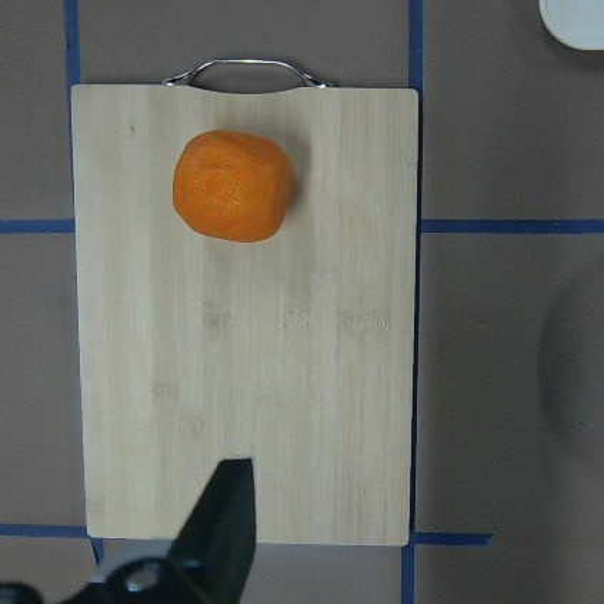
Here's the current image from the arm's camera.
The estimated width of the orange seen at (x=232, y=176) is 7.4 cm.
